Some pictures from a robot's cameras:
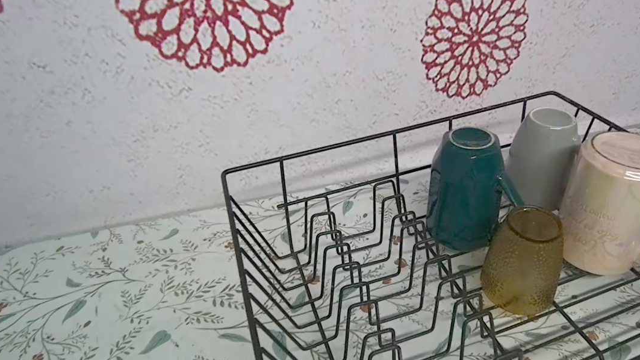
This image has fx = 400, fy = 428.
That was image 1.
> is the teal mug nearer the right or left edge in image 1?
right
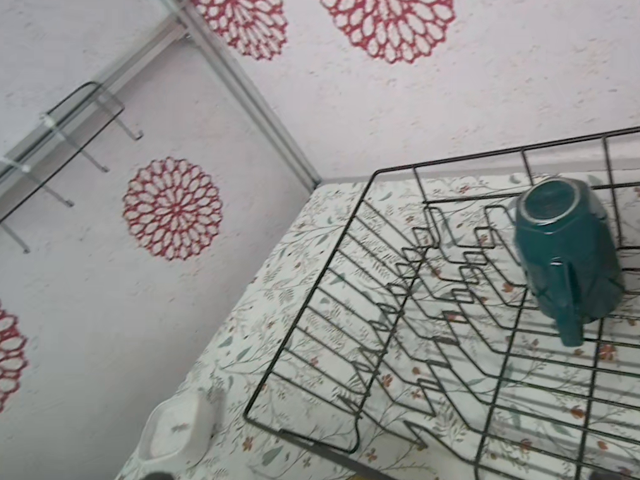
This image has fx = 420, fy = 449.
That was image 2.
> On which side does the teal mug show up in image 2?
right
